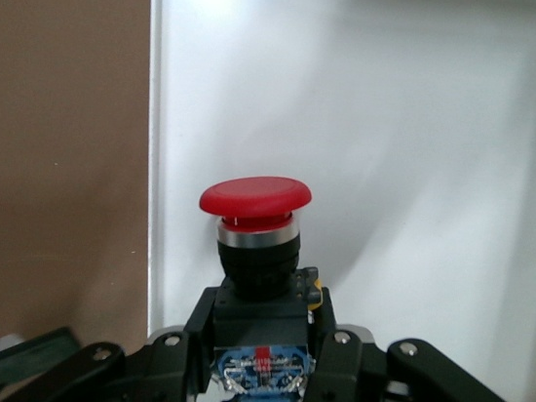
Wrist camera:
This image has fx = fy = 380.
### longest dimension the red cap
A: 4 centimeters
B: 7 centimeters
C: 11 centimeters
A

